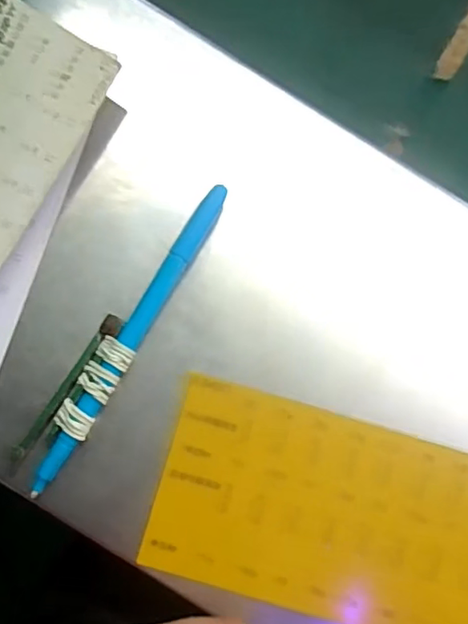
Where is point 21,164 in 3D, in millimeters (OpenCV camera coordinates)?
(-100, -66, 269)

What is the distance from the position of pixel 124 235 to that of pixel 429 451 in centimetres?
18.3

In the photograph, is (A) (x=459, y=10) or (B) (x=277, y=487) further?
(A) (x=459, y=10)

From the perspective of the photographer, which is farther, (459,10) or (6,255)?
(459,10)

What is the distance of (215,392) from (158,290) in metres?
0.056

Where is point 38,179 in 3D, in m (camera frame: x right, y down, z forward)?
(-0.092, -0.059, 0.269)

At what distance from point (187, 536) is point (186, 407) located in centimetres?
6.3

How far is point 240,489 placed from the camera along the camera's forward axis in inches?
10.64

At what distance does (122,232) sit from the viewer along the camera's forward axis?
28.3cm

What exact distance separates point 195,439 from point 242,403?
1.16 inches

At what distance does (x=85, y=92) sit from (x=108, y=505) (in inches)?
7.63

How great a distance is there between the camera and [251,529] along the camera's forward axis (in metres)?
0.266

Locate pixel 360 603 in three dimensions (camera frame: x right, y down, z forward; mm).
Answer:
(62, 144, 268)

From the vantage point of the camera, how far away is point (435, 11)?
0.346m

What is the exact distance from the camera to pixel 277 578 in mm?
264

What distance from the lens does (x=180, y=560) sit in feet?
0.846

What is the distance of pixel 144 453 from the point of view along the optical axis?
0.891 ft

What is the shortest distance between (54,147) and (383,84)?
0.176 m

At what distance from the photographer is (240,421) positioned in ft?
0.904

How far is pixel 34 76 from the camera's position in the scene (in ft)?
0.896

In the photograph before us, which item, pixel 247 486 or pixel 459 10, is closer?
pixel 247 486
